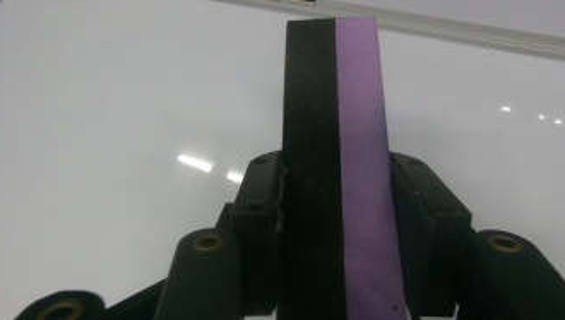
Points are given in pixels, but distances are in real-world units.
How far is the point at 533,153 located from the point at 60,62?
11.23 inches

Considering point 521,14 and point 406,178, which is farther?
point 521,14

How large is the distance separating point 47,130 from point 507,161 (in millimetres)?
250

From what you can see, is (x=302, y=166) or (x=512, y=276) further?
(x=302, y=166)

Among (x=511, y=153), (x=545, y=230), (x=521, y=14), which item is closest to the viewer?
(x=545, y=230)

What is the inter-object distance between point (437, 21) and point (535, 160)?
10.3cm

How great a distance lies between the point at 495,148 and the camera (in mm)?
177

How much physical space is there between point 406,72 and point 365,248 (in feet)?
0.492

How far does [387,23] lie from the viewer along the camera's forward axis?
22.9cm

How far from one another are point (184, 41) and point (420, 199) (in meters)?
0.210

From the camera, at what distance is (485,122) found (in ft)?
0.608

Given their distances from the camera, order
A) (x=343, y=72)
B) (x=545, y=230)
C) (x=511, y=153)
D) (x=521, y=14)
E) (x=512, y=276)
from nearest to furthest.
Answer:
(x=512, y=276) < (x=343, y=72) < (x=545, y=230) < (x=511, y=153) < (x=521, y=14)

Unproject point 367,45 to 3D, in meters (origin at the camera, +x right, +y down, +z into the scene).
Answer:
(0.028, -0.038, 0.123)

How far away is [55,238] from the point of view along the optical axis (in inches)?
7.30

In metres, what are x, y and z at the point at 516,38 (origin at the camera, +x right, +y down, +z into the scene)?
(0.136, -0.071, 0.211)

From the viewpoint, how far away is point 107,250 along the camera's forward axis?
17.8 centimetres

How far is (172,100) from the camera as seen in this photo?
221mm

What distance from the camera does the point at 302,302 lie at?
0.080 meters

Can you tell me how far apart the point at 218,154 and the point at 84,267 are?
0.082 meters

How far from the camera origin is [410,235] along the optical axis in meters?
0.080

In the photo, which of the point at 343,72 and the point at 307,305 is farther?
the point at 343,72

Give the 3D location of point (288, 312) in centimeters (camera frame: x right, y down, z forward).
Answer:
(0.1, 3.3, 8.0)

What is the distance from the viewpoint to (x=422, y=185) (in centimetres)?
8.2
